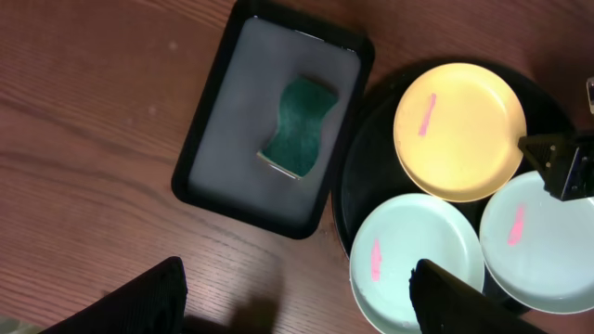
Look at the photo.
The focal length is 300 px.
width of the yellow plate? I need it in cm. 18.1 centimetres
What depth would a depth sensor at the camera report for the round tray? I need it in cm. 41.3 centimetres
